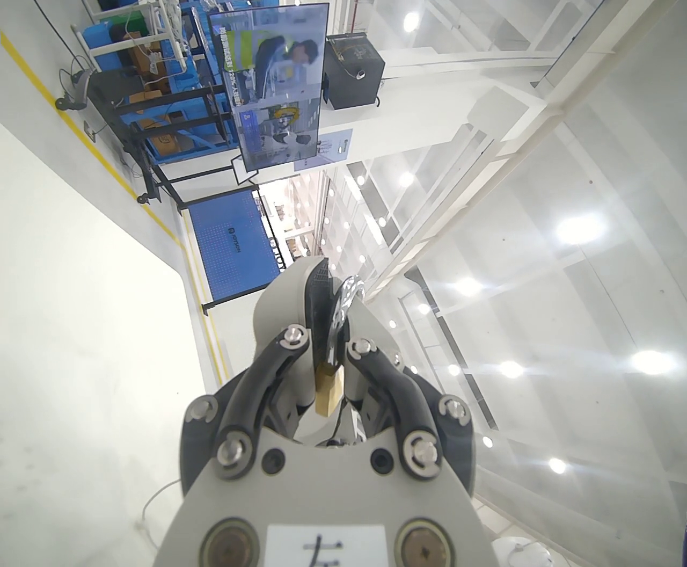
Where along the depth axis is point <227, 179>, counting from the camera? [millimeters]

3352 mm

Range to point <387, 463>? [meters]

0.063 m

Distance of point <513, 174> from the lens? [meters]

4.478 m

